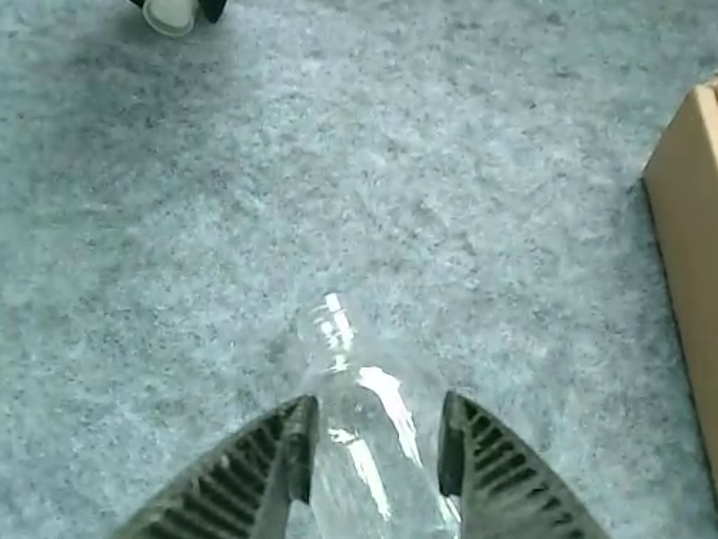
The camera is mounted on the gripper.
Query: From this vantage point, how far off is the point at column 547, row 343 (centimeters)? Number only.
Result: 18.9
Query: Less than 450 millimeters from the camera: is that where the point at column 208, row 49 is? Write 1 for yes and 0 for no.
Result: 1
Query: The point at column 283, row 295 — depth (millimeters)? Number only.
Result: 195
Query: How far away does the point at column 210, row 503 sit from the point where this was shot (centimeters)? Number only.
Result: 9.4
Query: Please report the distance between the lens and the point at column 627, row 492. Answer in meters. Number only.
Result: 0.170
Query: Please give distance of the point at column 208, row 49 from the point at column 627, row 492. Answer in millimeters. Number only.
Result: 201
